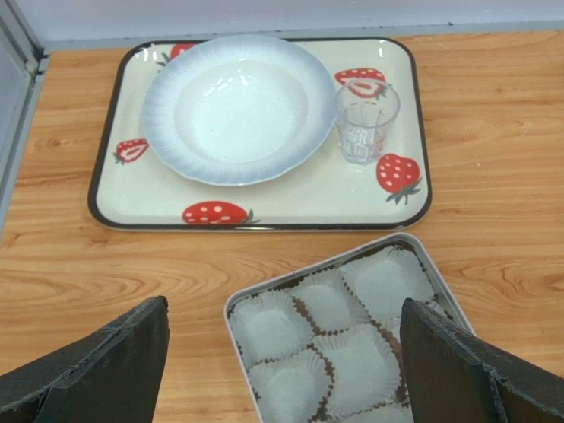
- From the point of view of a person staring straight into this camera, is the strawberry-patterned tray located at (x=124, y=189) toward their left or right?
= right
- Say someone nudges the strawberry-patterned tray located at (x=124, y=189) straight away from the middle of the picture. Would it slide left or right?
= left
